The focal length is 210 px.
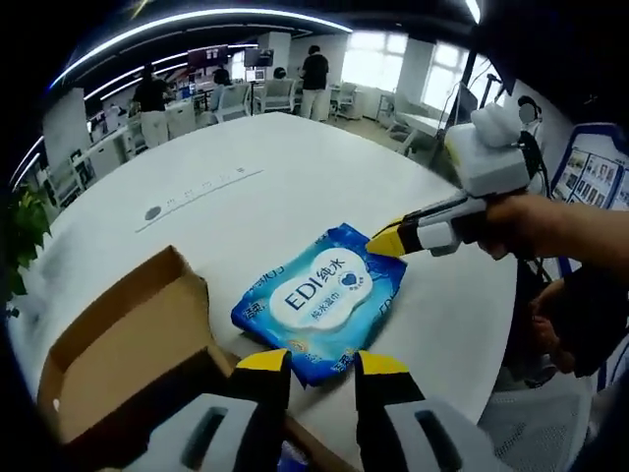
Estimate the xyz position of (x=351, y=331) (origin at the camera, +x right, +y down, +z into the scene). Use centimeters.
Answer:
(2.3, 6.4, 16.9)

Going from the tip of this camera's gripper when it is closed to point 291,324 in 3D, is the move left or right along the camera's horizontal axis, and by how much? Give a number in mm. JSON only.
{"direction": "left", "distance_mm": 25}

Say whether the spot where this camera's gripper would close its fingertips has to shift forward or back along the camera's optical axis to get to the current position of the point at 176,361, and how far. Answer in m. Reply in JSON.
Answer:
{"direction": "back", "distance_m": 0.034}

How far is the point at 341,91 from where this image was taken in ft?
10.183

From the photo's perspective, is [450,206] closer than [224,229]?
Yes

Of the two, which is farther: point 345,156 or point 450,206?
point 345,156

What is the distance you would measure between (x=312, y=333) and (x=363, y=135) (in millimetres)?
3526

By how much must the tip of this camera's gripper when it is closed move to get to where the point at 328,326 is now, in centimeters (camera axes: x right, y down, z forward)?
(0.6, 0.8, 4.3)

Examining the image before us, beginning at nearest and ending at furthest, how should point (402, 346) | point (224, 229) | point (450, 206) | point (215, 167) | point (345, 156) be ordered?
point (450, 206)
point (402, 346)
point (224, 229)
point (215, 167)
point (345, 156)

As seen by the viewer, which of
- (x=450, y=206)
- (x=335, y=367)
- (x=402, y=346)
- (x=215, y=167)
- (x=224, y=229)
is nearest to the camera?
(x=335, y=367)

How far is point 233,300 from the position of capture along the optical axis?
0.710 ft

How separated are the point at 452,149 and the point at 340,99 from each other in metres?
4.333

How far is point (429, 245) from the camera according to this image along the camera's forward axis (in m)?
0.163

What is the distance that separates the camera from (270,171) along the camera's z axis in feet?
1.347

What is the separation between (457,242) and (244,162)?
18.32 inches

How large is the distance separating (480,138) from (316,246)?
0.644 ft

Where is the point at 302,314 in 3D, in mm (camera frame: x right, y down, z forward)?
(-19, 50, 175)

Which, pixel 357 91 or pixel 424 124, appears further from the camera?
pixel 357 91

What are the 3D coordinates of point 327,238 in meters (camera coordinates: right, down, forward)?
(0.004, -0.021, 0.240)

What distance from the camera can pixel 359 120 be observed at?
364.2 centimetres

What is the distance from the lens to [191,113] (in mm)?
1713

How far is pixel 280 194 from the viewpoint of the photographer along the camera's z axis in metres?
0.357

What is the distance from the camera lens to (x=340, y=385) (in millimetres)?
172

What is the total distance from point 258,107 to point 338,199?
2.860 meters

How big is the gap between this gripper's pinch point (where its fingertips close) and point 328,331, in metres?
0.044

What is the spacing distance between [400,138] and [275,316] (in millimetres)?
2403

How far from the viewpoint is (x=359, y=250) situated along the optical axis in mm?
235
